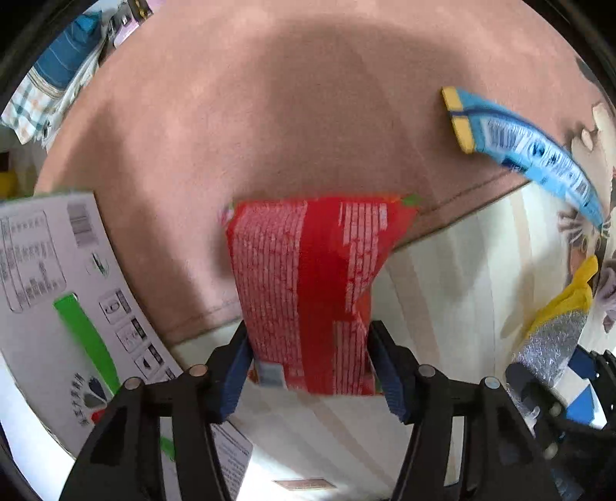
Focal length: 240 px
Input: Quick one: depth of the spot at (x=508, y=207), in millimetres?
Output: approx. 97 mm
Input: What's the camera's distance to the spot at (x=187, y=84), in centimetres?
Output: approx. 9.1 cm
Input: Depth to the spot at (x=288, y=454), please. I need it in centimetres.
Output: approx. 17.5 cm
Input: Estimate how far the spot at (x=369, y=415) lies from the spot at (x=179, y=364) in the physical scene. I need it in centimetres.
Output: approx. 14.7 cm
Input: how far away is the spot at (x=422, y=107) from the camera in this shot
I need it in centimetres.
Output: approx. 8.8 cm
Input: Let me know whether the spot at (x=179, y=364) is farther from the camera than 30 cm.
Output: no
